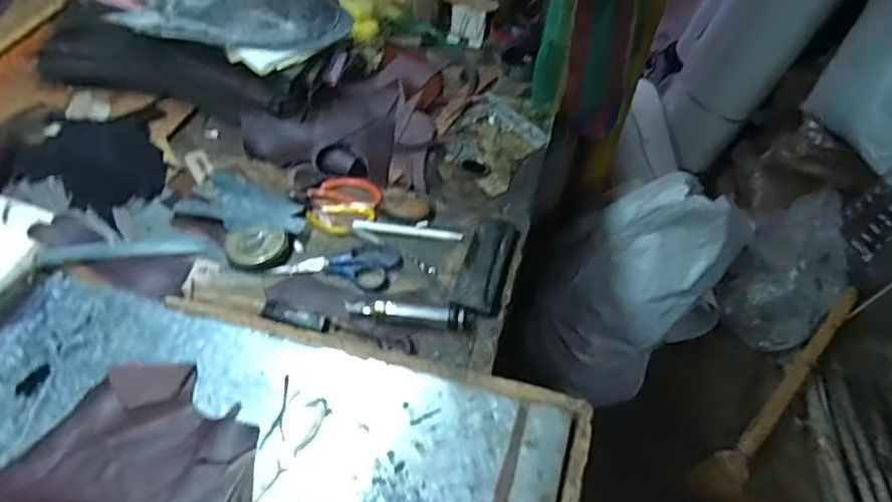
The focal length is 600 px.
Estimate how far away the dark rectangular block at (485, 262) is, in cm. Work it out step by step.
Edge pixels: (503, 220), (472, 311)
Real span across the view ≈ 12.1 cm
Span in the image = sqrt((503 - 472)^2 + (311 - 220)^2) = 96 px
Depth = focal length * real span / span in the image = 600 * 12.1 / 96 = 75.6 cm
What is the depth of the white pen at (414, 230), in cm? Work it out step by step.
Edge pixels: (351, 226), (463, 237)
Real span across the view ≈ 14.9 cm
Span in the image = sqrt((463 - 351)^2 + (237 - 226)^2) = 113 px
Depth = focal length * real span / span in the image = 600 * 14.9 / 113 = 79.1 cm
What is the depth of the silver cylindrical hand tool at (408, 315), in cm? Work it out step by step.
Edge pixels: (345, 303), (471, 320)
Real span across the view ≈ 14.7 cm
Span in the image = sqrt((471 - 345)^2 + (320 - 303)^2) = 127 px
Depth = focal length * real span / span in the image = 600 * 14.7 / 127 = 69.4 cm
